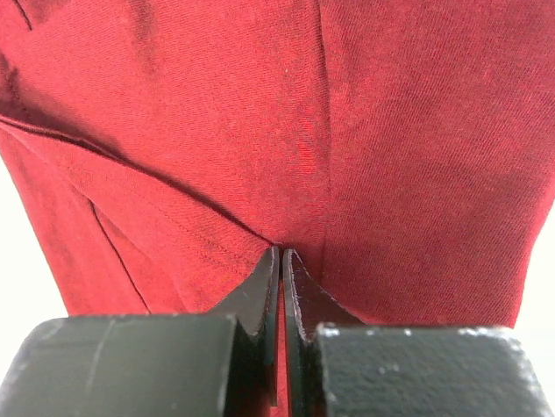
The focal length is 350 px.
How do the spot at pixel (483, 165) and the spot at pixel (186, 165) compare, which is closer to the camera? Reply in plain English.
Looks like the spot at pixel (483, 165).
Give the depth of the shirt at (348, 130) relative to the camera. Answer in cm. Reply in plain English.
About 11.1 centimetres.
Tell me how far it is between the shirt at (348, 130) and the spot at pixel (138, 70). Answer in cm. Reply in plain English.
Around 8.9 centimetres.
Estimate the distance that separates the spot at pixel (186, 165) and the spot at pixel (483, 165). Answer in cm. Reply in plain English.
approx 10.9 centimetres
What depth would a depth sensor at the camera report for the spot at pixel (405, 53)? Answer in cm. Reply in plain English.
Around 9.7 centimetres.
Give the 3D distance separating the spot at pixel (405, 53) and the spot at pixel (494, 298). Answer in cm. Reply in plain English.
It's about 8.4 centimetres.
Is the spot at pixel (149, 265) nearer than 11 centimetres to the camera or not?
no
